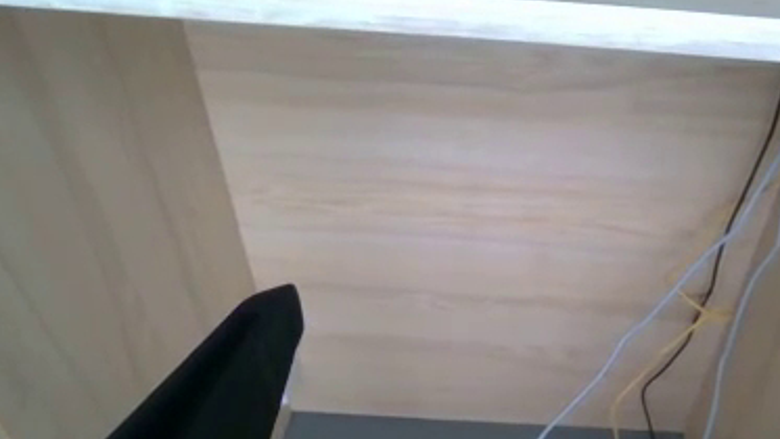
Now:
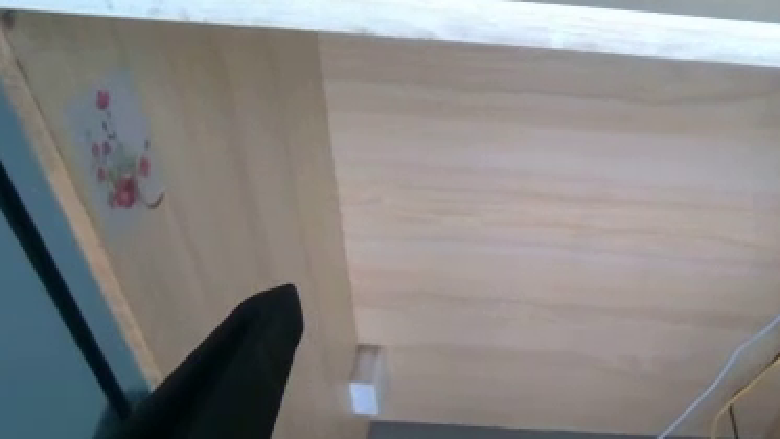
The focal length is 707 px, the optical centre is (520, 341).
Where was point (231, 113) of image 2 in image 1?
[41, 95]
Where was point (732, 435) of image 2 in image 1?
[645, 427]
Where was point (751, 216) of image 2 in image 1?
[635, 204]
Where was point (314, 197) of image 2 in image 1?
[186, 184]
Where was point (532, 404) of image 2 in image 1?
[447, 395]
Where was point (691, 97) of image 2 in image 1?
[557, 85]
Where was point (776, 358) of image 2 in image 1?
[681, 348]
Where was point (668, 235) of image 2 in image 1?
[556, 223]
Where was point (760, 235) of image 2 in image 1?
[646, 223]
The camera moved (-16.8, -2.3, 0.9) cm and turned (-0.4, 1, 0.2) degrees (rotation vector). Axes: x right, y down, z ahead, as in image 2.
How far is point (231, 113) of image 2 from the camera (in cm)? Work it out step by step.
Same point in image 1: (41, 95)
Lens distortion: small
Without the rotation = (41, 95) rotated by (0.4, -1, -0.2) degrees = (21, 88)
Parallax in x = 21 - 231 = -210 px
Pixels from centre = 21 - 520 = -499 px
Depth = (focal length × move right - pixels from centre × move ahead) / parallax = (707 × (-16.8) - (-499) × 0.9) / (-210) = (-11877.6 - (-449.1)) / (-210) = -11428.5 / (-210) = 54.4 cm
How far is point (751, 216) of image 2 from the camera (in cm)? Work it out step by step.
Same point in image 1: (635, 204)
Lens distortion: small
Without the rotation = (635, 204) rotated by (0.4, -1, -0.2) degrees = (622, 199)
Parallax in x = 622 - 751 = -129 px
Pixels from centre = 622 - 520 = 102 px
Depth = (focal length × move right - pixels from centre × move ahead) / parallax = (707 × (-16.8) - 102 × 0.9) / (-129) = (-11877.6 - 91.8) / (-129) = -11969.4 / (-129) = 92.8 cm
